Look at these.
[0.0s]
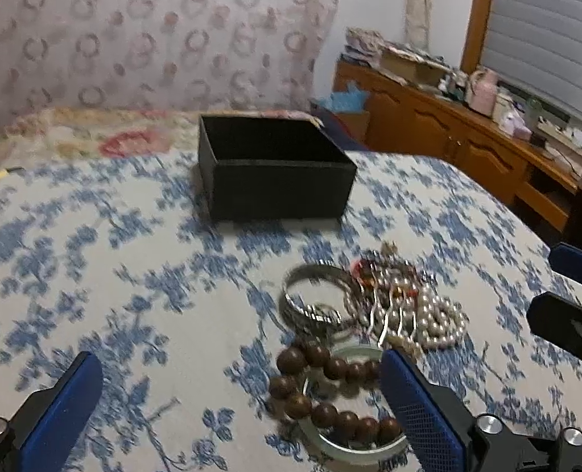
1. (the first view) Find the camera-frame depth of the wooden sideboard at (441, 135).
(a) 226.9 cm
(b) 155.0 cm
(b) 155.0 cm
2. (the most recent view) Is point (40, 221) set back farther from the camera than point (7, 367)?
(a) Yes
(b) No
(a) Yes
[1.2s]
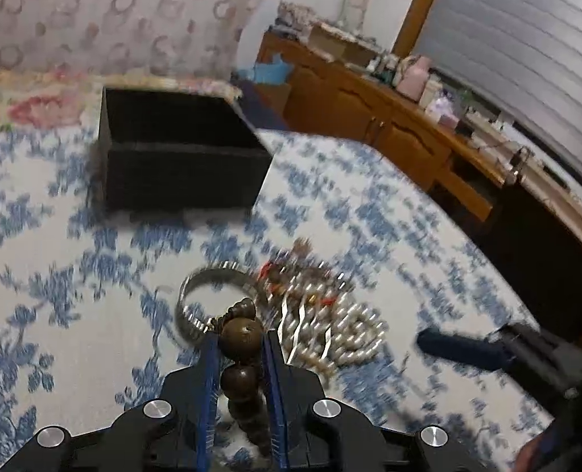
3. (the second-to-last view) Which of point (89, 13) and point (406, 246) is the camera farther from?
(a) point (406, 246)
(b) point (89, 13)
(b) point (89, 13)
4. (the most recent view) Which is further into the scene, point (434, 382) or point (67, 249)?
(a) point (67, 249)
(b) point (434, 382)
(b) point (434, 382)
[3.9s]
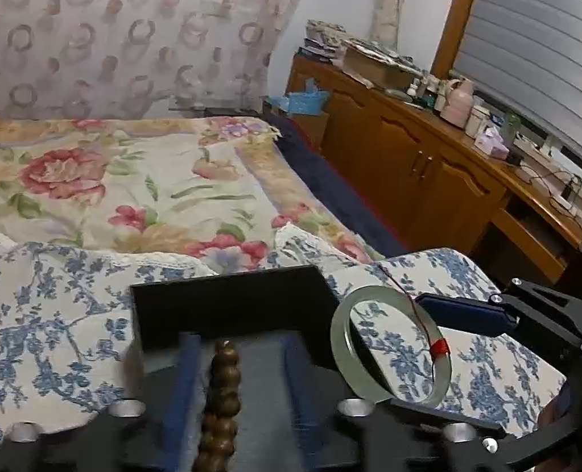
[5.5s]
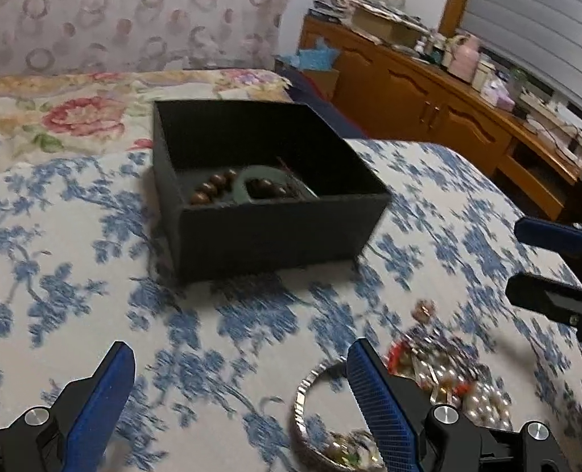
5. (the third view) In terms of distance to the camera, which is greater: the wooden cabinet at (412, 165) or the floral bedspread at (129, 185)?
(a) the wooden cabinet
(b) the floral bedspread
(a) the wooden cabinet
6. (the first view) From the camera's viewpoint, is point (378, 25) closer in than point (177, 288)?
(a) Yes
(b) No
(b) No
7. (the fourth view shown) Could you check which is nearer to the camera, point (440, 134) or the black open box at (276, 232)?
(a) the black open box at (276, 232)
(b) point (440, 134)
(a) the black open box at (276, 232)
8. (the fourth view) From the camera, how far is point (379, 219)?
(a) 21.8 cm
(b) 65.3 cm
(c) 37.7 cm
(a) 21.8 cm
